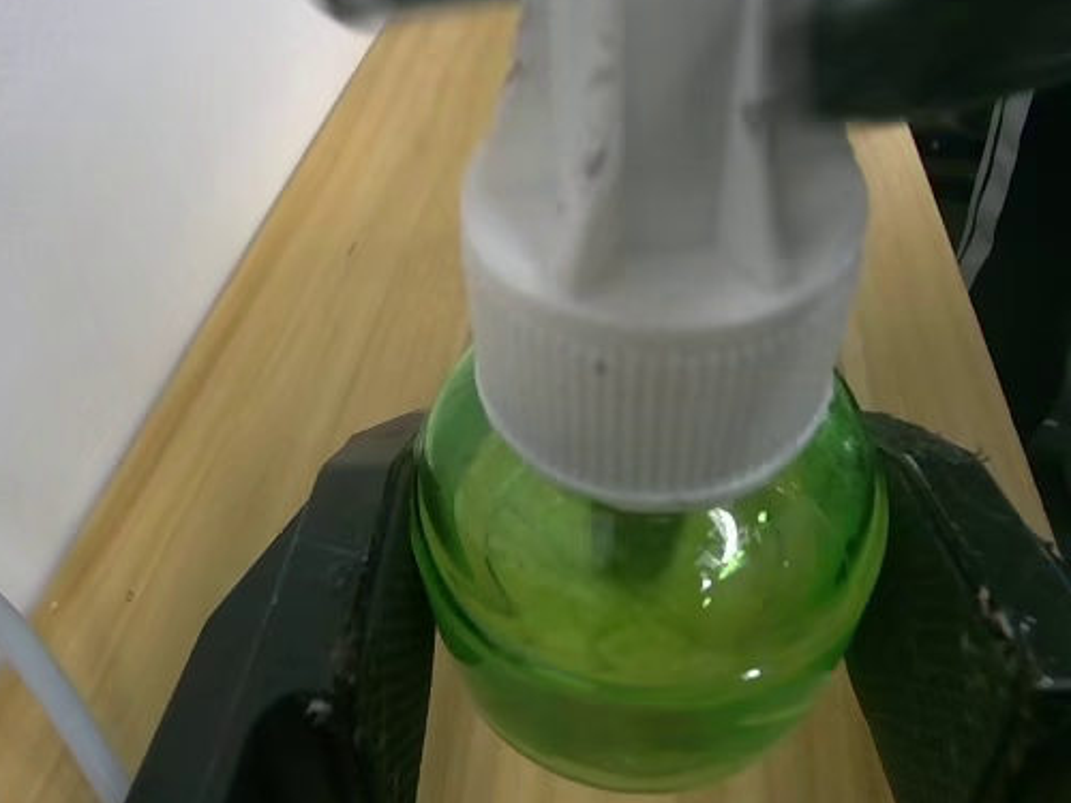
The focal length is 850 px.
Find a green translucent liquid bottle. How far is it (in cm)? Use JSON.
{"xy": [635, 649], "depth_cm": 6.4}
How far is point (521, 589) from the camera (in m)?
0.066
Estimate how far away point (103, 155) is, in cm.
25.1
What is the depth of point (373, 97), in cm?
42.8
